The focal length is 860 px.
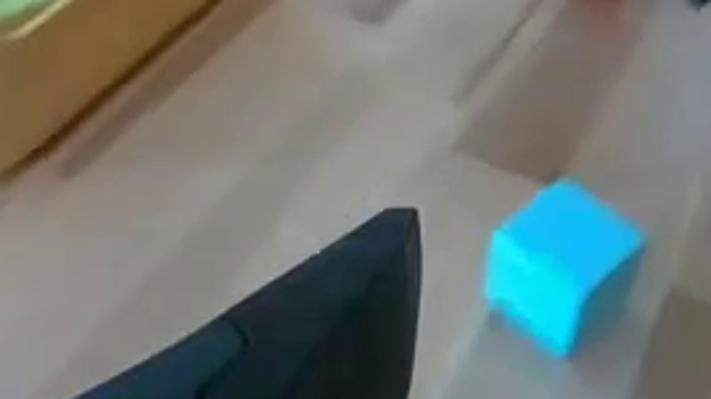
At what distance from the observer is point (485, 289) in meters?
0.25

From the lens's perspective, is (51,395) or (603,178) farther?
(603,178)

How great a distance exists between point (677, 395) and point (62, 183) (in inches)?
7.66

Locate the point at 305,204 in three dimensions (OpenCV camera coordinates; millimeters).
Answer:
(-14, 1, 277)

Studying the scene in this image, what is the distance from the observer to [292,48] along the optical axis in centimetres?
32.7

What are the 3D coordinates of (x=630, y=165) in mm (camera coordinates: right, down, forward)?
(93, -11, 280)

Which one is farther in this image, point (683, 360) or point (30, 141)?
point (30, 141)

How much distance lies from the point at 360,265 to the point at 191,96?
0.766ft

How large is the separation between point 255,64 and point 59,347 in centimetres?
12.0

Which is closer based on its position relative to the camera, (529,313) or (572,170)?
(529,313)

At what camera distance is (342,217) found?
0.27m

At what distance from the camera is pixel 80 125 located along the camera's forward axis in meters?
0.30

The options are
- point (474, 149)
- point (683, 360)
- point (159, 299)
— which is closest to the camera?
point (683, 360)

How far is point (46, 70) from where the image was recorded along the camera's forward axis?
0.28 meters

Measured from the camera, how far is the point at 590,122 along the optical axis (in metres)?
0.29

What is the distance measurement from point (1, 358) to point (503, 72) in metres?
0.18

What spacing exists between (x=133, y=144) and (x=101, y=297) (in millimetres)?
59

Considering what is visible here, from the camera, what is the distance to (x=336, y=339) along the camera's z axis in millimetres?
75

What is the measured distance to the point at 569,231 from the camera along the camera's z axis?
227 millimetres

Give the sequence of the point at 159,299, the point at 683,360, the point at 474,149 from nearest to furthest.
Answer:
1. the point at 683,360
2. the point at 159,299
3. the point at 474,149

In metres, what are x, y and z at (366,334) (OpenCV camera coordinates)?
(0.001, 0.012, 0.083)

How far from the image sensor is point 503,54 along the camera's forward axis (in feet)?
1.05

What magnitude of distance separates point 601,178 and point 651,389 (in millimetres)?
77
